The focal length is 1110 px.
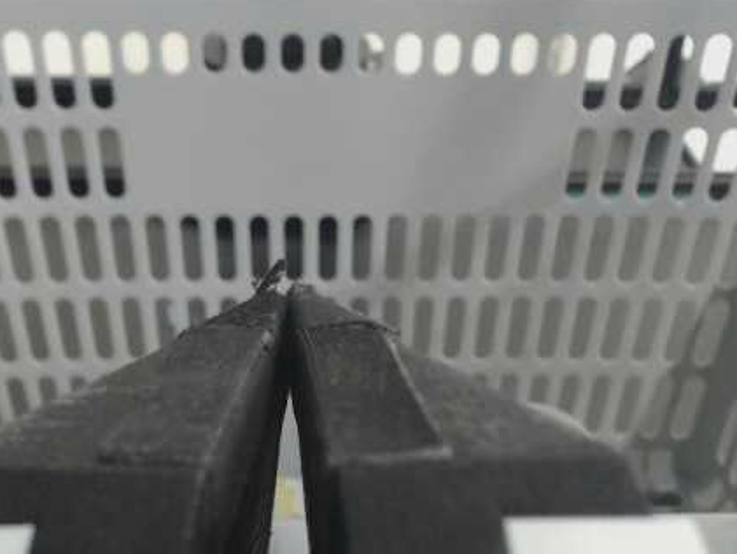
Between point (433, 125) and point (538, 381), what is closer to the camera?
point (433, 125)

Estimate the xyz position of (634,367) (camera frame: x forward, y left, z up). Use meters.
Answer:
(0.561, -0.132, -0.045)

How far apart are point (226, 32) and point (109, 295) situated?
148mm

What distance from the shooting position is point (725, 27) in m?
0.449

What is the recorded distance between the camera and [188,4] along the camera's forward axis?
42.9 cm

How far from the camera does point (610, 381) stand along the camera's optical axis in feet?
1.862

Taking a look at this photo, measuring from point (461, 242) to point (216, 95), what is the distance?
14.2cm

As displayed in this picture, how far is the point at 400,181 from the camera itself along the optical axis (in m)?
0.496

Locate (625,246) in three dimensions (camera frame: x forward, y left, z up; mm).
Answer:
(541, -123, 15)

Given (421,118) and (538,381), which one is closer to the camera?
(421,118)

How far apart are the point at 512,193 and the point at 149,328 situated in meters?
0.184

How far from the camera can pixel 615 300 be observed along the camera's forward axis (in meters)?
0.557

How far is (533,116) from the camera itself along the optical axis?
48.1 centimetres

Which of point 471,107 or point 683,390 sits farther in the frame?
point 683,390

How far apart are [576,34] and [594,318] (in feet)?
0.519

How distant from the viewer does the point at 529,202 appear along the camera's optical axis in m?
0.507

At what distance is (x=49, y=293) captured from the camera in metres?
0.522

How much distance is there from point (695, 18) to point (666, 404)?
0.211 meters

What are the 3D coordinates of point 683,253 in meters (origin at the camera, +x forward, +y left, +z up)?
(0.528, -0.147, 0.011)

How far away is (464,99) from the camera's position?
47.4 cm

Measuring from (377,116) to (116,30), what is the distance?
115mm
